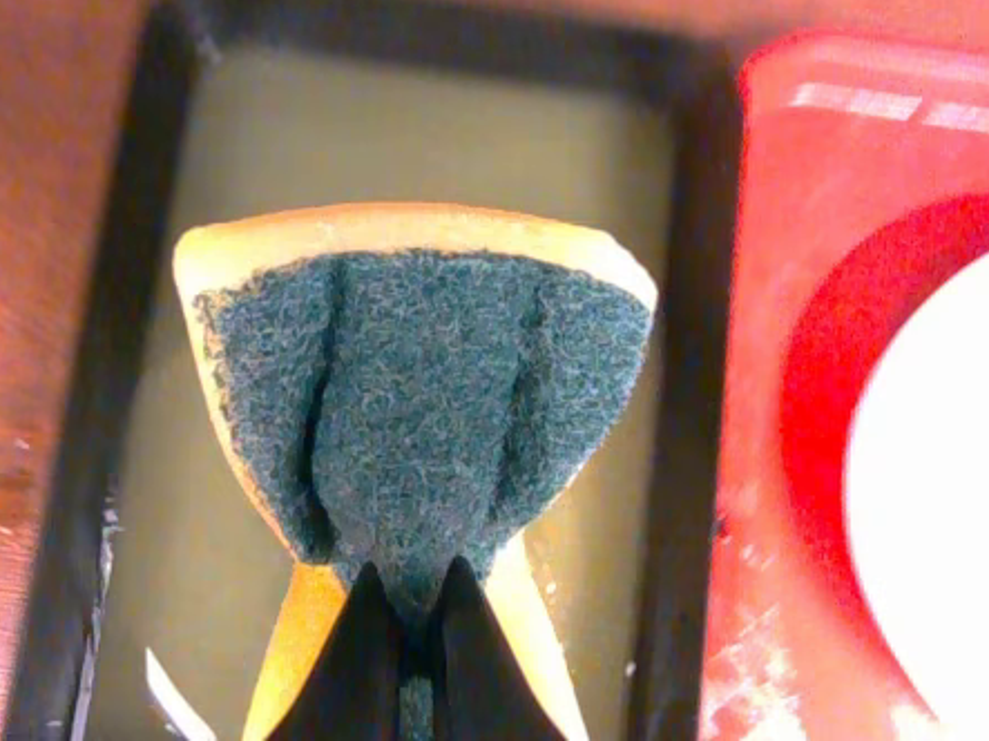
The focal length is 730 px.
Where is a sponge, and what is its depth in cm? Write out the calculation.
Location: (418, 335)
Edge pixels: (415, 206), (415, 628)
Span in the image = 628 - 206 = 422 px
Real span: about 4.8 cm
Distance = focal length * real span / span in the image = 730 * 4.8 / 422 = 8.3 cm
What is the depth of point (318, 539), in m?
0.089
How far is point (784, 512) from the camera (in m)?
0.247
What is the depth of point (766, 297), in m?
0.256
